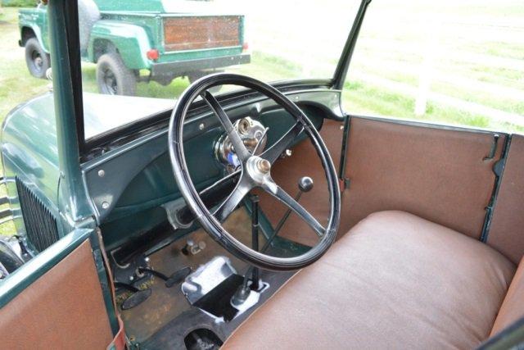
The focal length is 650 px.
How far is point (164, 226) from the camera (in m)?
1.644
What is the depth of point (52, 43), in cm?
122.4
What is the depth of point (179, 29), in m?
1.475
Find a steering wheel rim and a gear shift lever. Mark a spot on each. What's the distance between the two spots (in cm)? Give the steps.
Steering wheel rim: at (249, 158), depth ~ 146.0 cm
Gear shift lever: at (252, 270), depth ~ 183.9 cm
Offset across the image ~ 30.7 cm
Depth offset = 183.9 - 146.0 = 37.9 cm
Straight-line distance = sqrt(offset across the image**2 + depth offset**2) = sqrt(30.7**2 + 37.9**2) = 48.8 cm
